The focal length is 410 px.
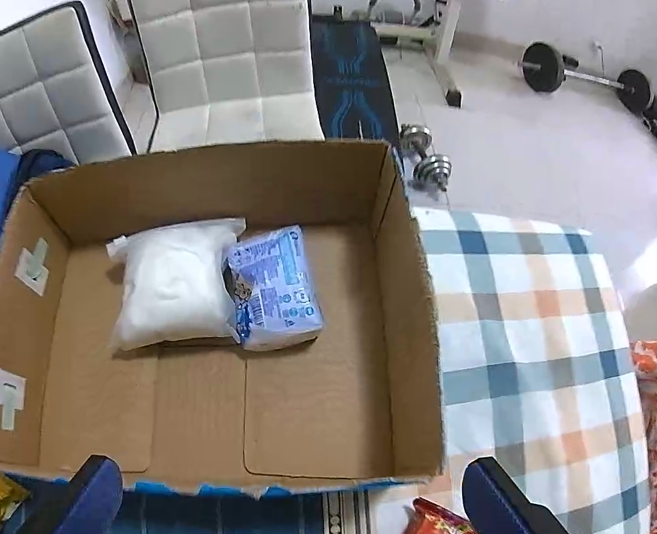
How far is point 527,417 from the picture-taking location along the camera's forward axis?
1.052ft

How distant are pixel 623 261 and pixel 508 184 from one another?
0.567 m

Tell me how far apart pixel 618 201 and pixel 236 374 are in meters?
1.877

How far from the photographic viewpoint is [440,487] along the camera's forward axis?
0.958 ft

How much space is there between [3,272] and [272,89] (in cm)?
82.9

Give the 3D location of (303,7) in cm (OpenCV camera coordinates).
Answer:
(-3.9, -59.0, 79.3)

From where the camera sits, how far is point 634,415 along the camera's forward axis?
0.326m

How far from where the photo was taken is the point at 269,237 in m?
0.348

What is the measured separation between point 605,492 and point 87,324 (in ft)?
1.721

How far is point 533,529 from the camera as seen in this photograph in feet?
0.220

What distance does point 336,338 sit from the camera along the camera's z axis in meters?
0.349

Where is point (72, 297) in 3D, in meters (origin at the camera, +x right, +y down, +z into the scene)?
(-0.253, 0.021, 0.353)

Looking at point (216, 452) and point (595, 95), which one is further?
point (595, 95)

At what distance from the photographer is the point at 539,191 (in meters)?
1.460

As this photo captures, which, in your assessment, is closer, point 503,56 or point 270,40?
point 270,40

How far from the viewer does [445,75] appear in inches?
68.16

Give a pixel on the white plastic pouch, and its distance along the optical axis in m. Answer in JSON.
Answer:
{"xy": [171, 290], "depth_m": 0.307}

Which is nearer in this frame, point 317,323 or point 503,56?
point 317,323
